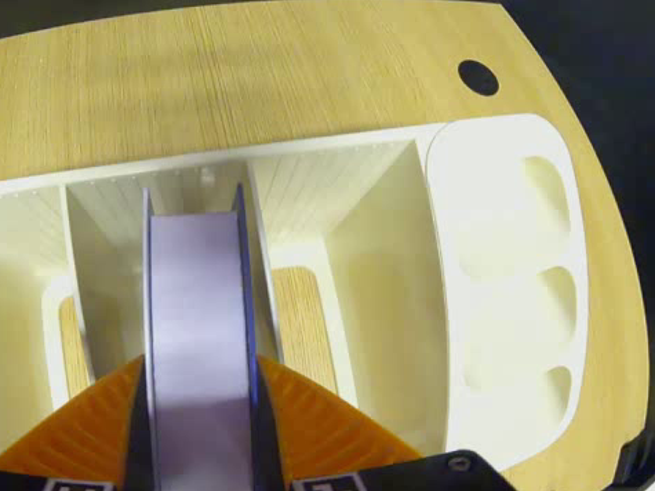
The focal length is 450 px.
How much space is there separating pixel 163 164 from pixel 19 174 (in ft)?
0.750

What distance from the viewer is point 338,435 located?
109mm

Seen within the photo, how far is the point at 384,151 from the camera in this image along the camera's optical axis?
0.208m

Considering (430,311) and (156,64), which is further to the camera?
(156,64)

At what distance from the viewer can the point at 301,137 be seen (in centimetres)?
37.6

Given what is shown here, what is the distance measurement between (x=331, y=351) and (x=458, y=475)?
0.893ft

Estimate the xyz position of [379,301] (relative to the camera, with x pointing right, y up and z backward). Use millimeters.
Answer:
(35, -40, -281)

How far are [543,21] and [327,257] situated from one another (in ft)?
1.678

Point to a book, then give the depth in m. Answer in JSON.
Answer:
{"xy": [203, 370], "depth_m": 0.128}

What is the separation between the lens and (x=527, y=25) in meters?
0.529

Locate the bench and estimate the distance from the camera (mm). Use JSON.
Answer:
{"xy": [155, 64], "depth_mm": 361}

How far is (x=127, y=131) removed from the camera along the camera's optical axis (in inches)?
13.20

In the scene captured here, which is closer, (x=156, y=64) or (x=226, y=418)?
(x=226, y=418)

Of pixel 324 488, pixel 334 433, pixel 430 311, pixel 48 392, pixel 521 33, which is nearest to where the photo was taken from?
pixel 324 488

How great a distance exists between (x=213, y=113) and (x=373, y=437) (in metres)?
0.334

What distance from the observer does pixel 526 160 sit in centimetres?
23.4

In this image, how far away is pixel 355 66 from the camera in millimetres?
417

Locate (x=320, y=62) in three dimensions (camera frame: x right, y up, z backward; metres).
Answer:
(0.002, 0.202, -0.408)

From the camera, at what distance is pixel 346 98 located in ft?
1.317
